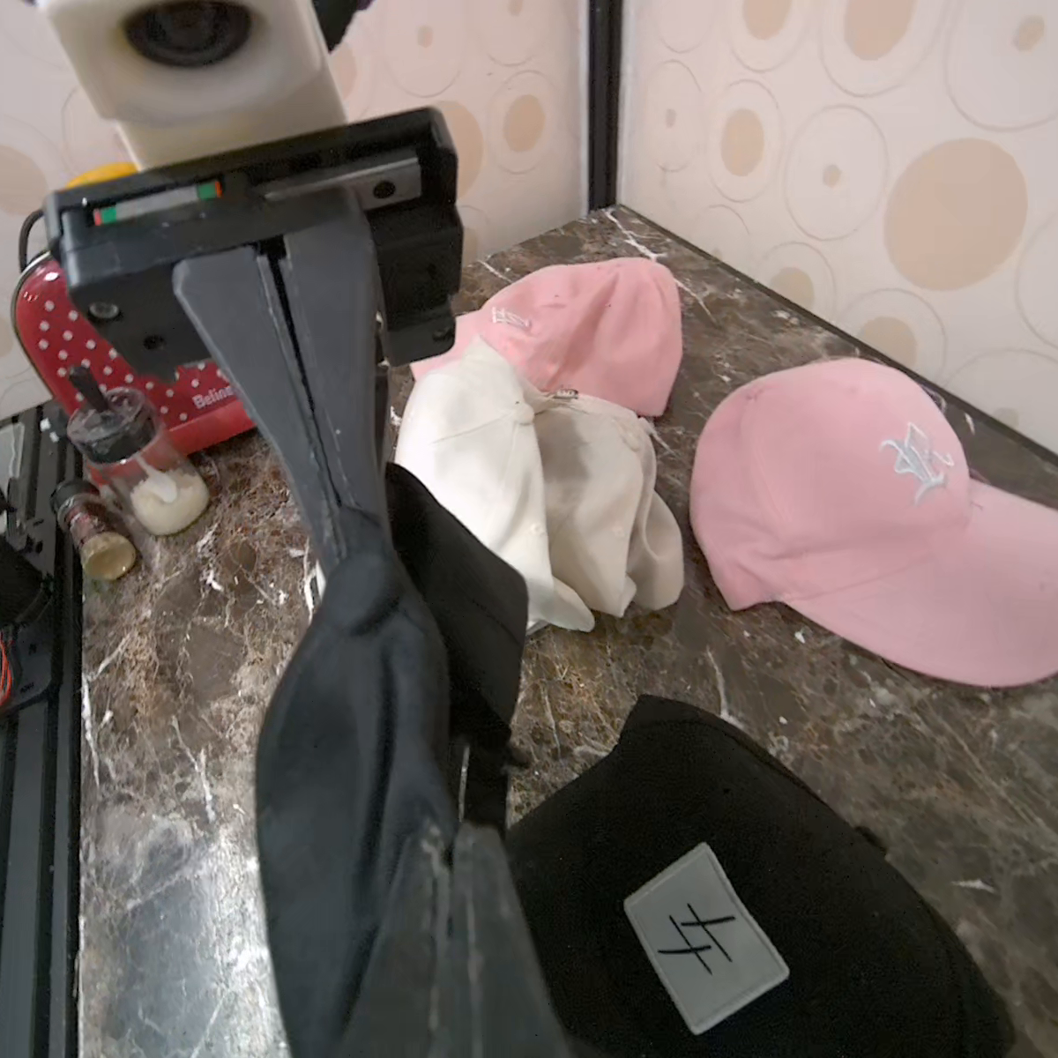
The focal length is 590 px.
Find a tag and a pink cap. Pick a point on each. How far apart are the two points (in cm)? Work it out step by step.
Tag: at (716, 960), depth ≈ 23.8 cm
Pink cap: at (845, 519), depth ≈ 35.4 cm
Difference across the image ≈ 21.1 cm
Depth difference = 35.4 − 23.8 = 11.6 cm
Total distance = √(difference across the image² + depth difference²) = √(21.1² + 11.6²) = 24.1 cm
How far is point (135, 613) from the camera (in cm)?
48.4
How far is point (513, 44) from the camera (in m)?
0.689
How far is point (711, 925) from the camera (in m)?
0.242
